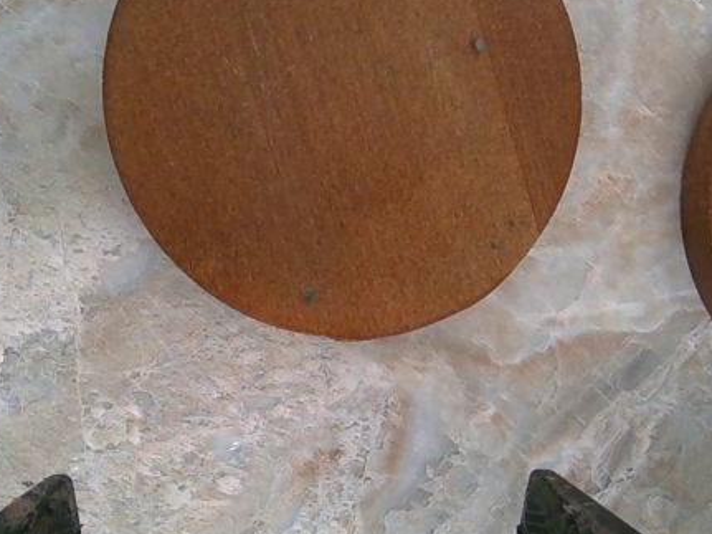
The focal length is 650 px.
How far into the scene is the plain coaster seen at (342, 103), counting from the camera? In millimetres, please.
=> Roughly 146mm from the viewpoint.
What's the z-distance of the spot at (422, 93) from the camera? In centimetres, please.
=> About 14.9cm from the camera.
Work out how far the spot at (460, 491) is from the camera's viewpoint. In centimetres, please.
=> 16.4cm or so.
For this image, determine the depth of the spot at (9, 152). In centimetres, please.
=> Maybe 14.4cm.
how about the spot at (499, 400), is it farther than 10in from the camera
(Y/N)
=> N
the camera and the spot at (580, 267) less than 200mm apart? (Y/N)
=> Y
